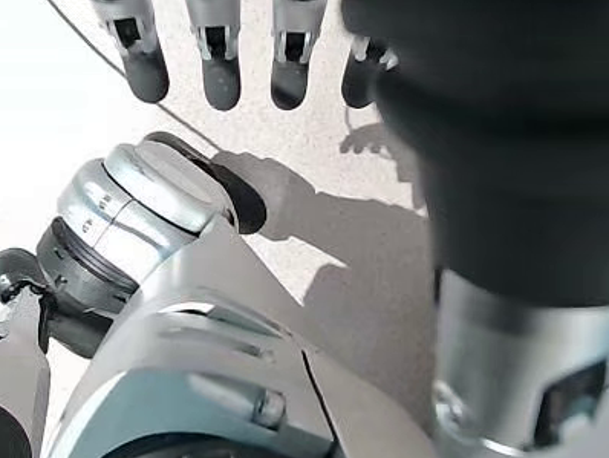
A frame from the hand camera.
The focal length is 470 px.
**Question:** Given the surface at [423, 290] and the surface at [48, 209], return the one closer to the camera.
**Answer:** surface at [48, 209]

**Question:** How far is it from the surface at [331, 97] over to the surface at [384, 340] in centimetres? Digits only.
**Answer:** 38.0

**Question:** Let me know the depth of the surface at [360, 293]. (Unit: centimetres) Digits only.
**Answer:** 73.3

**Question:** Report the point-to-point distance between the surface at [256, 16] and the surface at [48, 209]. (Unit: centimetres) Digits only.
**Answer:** 37.5

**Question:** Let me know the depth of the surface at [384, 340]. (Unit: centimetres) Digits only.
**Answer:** 75.5

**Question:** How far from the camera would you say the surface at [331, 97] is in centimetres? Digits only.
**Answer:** 67.6

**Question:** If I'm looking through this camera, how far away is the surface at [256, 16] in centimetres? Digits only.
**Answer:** 63.4

